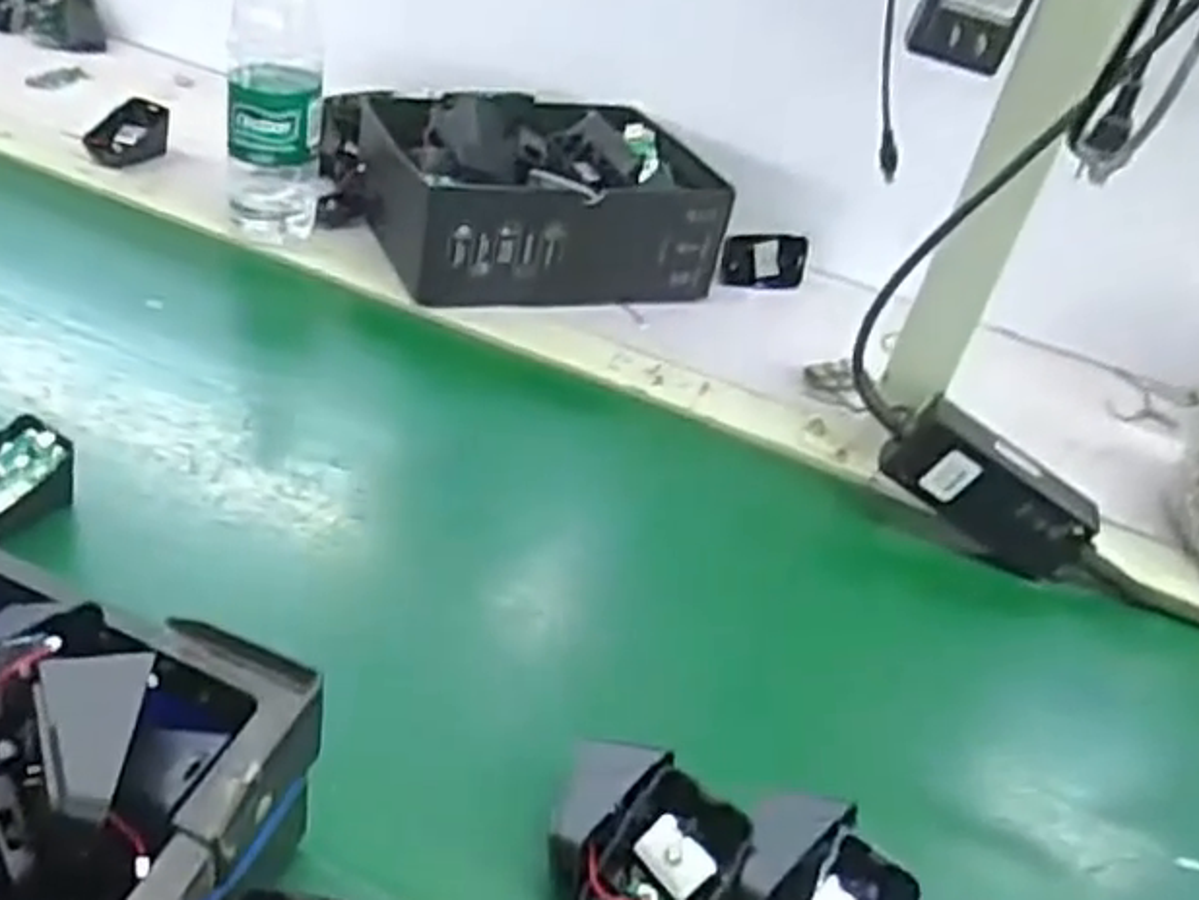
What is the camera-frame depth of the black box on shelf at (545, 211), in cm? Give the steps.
Opposite edges: (362, 199), (734, 199)
True size across the view ≈ 28.6 cm
Size in pixels = 734 - 362 = 372 px
Focal length ≈ 1120 px
Distance = focal length * true size / size in pixels = 1120 * 28.6 / 372 = 86.1 cm
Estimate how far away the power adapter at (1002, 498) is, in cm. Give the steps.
Opposite edges: (899, 435), (1077, 562)
True size across the view ≈ 12.6 cm
Size in pixels = sqrt((1077 - 899)^2 + (562 - 435)^2) = 219 px
Distance = focal length * true size / size in pixels = 1120 * 12.6 / 219 = 64.4 cm
